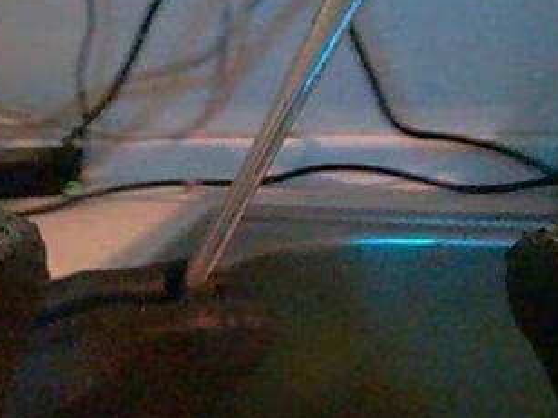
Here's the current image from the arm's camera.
Seen from the camera, the surface at (x=457, y=281) lies at a depth of 47.6 centimetres.
Depth-wise, of the surface at (x=308, y=66) and the surface at (x=448, y=237), the nearer is the surface at (x=308, y=66).
Measured from the camera, the surface at (x=508, y=123) is 52.8 centimetres away.
The estimated depth of the surface at (x=442, y=261) from the camera is 47.6 centimetres.
From where the picture was taken, the surface at (x=26, y=93) is about 64.2 centimetres away.
The surface at (x=4, y=142) has a depth from the camera of 66.5 centimetres.
